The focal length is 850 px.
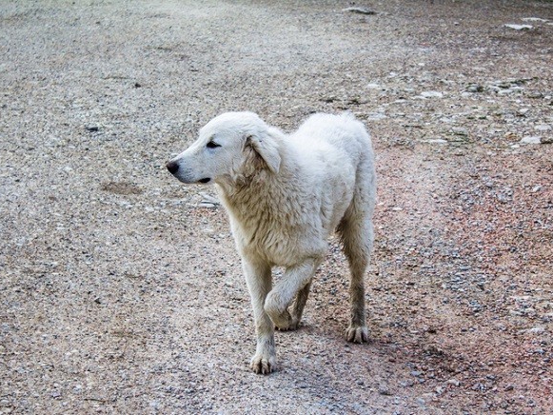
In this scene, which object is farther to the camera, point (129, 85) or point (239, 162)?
point (129, 85)

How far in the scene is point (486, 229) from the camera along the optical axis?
778 cm

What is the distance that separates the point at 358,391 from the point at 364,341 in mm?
816

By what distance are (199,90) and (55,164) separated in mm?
2866

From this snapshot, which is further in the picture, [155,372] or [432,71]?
[432,71]

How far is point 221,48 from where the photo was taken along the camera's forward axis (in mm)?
13123

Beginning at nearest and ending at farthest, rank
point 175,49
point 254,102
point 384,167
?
point 384,167, point 254,102, point 175,49

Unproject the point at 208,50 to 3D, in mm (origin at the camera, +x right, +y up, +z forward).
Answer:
(-1029, 2384, 12974)

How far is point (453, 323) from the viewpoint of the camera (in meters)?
6.33

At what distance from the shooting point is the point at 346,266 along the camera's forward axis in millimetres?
7290

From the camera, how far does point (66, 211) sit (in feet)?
26.1

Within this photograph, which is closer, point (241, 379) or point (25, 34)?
point (241, 379)

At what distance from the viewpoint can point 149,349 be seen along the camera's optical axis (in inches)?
223

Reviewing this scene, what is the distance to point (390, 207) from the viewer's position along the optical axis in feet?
27.0

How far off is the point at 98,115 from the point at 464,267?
5.25 metres

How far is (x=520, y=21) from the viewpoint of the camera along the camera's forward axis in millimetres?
14525

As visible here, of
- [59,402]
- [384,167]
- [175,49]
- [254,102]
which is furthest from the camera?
[175,49]

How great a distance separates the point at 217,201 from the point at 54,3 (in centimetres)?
893

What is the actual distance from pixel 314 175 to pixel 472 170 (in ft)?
12.3

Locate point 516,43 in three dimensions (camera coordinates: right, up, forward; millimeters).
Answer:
(3707, 2537, 13180)

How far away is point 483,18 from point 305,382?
10948mm

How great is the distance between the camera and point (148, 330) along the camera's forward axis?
5.96m

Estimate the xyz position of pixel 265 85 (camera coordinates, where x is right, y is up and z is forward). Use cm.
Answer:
(-15, 165, 1149)
